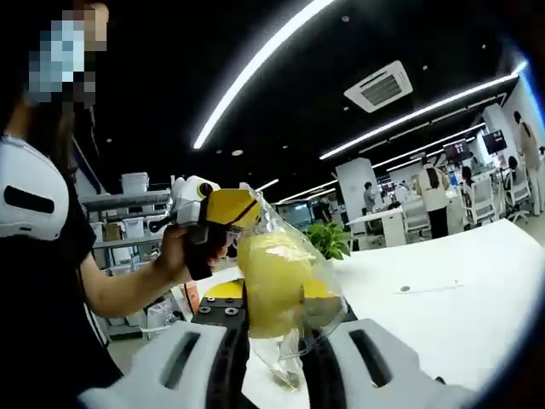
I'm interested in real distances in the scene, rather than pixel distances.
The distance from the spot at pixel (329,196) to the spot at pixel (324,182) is 20.0in.
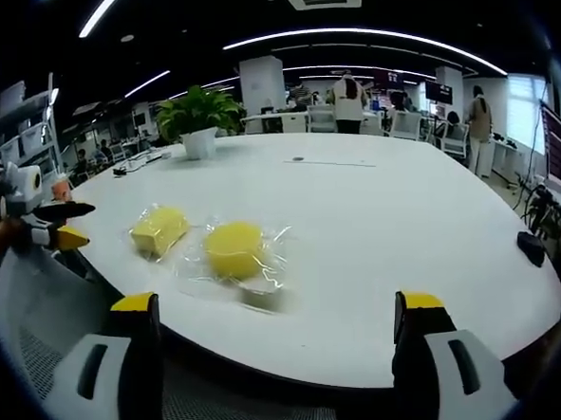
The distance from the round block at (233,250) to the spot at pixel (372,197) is 11.7in.
